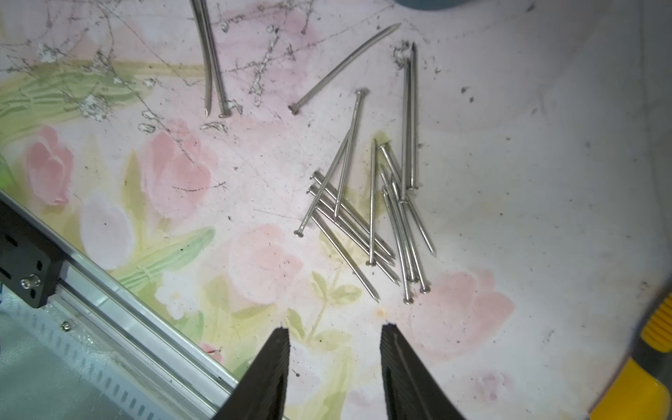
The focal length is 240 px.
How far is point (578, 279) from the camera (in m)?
0.137
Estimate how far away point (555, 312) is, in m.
0.143
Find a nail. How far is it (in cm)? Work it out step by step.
Pixel: (327, 232)
Edges: (313, 214), (379, 300)
Size in the image = √((379 - 313)² + (300 - 214)²) = 108 px
Physical size ≈ 7.3 cm
Depth = focal length × physical size / size in the image = 240 × 7.3 / 108 = 16.2 cm
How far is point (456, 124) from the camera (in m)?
0.133
